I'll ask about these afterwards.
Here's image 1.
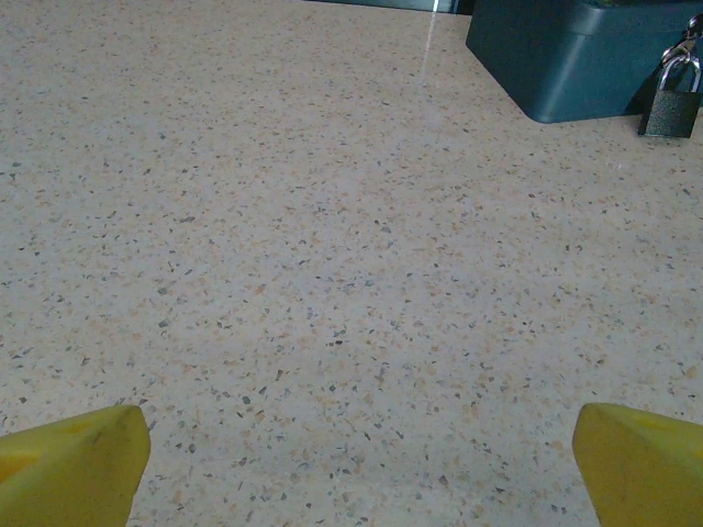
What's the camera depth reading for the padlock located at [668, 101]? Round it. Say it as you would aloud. twenty-seven centimetres
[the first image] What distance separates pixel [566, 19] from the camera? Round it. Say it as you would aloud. twenty-five centimetres
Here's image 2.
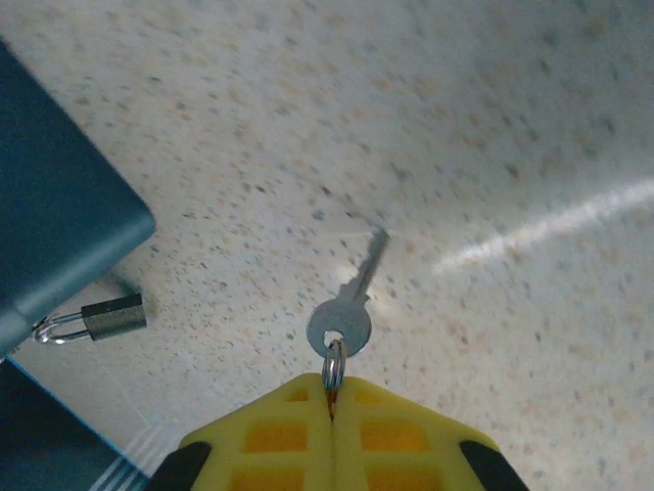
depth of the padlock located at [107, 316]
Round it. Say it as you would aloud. twenty centimetres
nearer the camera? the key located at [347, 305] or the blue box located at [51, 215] the key
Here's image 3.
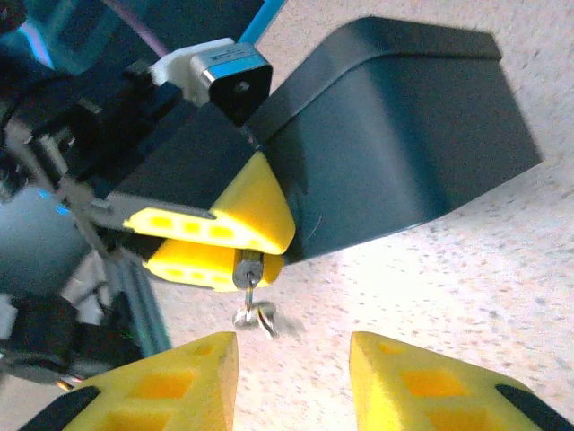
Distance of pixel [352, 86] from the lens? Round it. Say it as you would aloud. twelve centimetres
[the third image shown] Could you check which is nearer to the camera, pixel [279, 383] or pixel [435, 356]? pixel [435, 356]
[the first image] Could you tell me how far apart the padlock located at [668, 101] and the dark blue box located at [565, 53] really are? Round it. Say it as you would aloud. eight centimetres
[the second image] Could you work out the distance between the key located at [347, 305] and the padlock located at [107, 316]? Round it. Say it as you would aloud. sixteen centimetres
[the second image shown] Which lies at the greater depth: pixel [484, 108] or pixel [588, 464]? pixel [588, 464]
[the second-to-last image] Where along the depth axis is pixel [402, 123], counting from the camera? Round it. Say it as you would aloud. nine centimetres
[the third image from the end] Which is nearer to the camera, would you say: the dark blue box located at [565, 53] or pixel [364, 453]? pixel [364, 453]
